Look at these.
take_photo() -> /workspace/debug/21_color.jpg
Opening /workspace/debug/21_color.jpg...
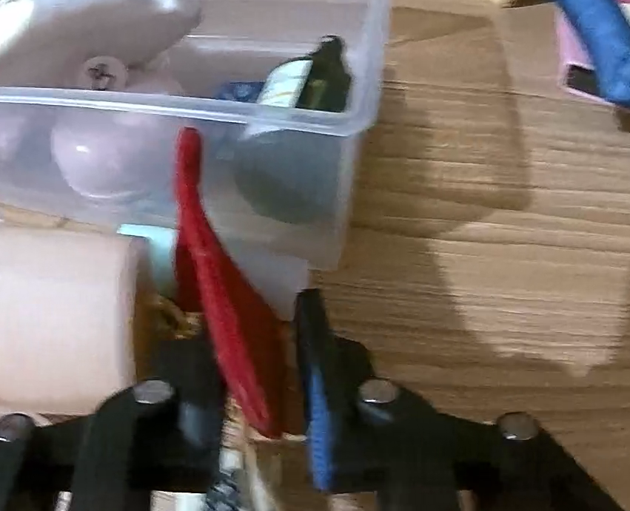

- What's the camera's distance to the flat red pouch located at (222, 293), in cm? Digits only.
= 9.4
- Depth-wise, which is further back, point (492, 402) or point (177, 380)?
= point (492, 402)
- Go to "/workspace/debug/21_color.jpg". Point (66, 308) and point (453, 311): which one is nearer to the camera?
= point (66, 308)
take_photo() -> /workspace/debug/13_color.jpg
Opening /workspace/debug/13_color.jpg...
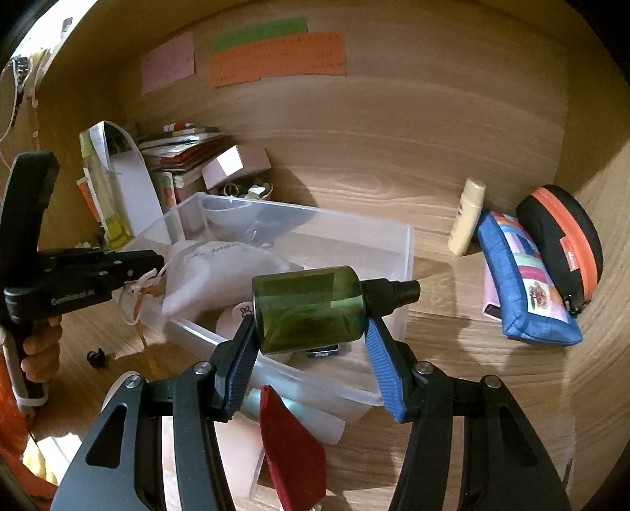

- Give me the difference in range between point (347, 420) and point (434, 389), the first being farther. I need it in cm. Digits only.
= 8.8
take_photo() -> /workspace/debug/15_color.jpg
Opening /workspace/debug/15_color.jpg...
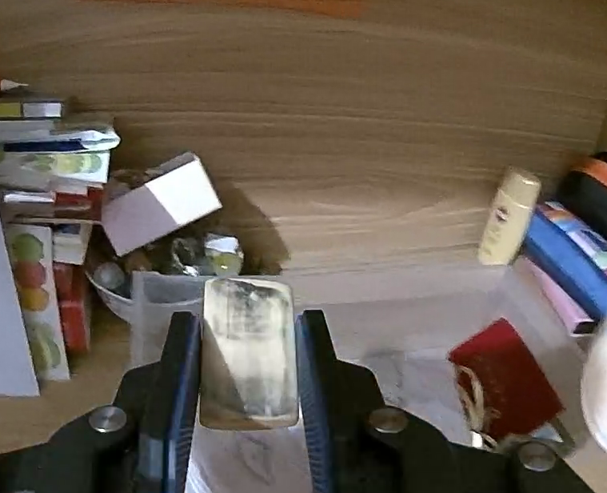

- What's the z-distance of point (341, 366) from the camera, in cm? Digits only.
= 10.1
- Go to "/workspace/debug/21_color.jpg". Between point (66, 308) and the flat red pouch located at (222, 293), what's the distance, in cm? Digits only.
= 4.0
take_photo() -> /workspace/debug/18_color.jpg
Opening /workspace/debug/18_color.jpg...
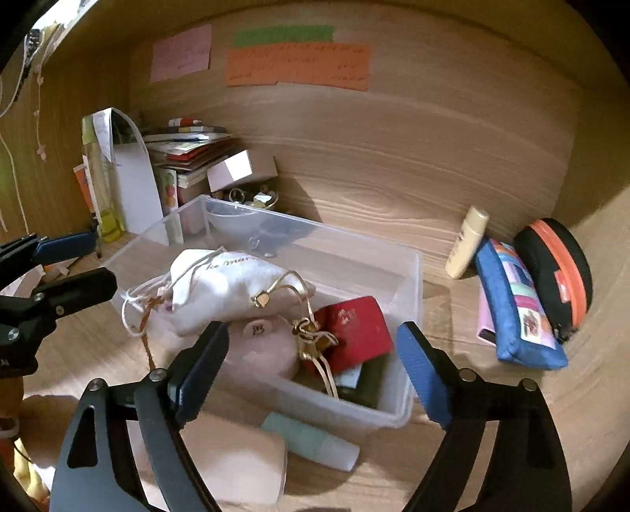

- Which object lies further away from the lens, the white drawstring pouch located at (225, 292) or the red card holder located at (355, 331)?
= red card holder
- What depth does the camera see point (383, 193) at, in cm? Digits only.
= 31.7
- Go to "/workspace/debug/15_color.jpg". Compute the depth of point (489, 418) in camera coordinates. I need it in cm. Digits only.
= 26.1
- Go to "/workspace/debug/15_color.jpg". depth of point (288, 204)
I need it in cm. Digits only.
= 40.2
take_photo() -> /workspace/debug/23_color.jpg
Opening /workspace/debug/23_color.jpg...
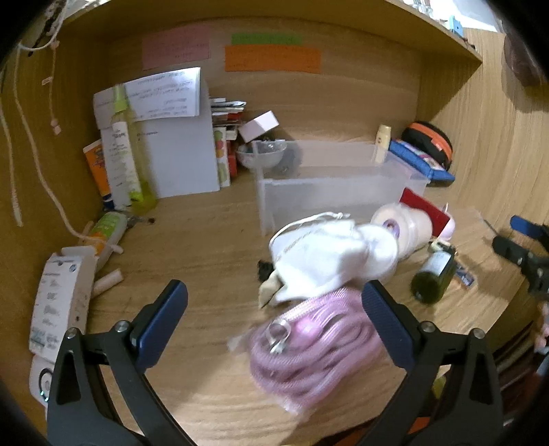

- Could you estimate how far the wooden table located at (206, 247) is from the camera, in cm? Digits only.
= 25.4
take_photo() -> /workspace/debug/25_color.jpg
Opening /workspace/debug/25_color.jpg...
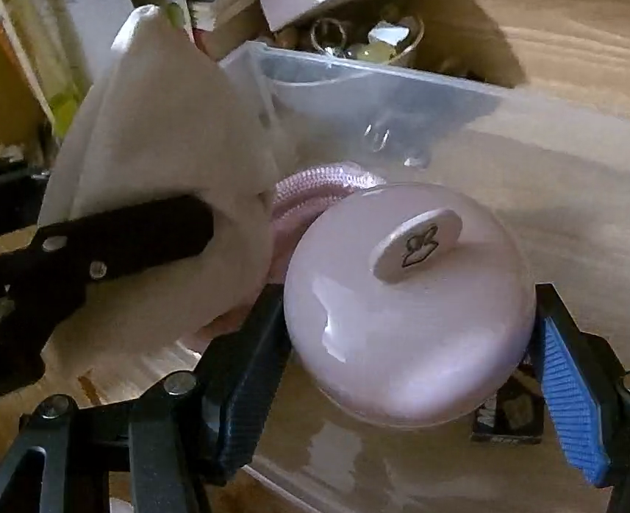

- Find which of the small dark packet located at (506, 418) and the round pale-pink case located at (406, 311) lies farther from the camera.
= small dark packet
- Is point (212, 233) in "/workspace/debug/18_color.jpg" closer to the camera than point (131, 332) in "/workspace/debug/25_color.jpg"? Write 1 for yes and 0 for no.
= 0
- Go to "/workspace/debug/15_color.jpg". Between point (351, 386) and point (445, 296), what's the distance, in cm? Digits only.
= 34.1
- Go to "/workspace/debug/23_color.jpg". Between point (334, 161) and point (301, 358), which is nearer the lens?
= point (301, 358)
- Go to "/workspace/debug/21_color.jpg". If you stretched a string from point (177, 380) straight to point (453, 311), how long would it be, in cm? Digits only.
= 10.1
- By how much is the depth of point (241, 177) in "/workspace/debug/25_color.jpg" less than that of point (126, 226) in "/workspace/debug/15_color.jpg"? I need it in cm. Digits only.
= 13.9
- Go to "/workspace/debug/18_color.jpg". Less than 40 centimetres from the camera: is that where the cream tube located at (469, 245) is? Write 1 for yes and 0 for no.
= 1
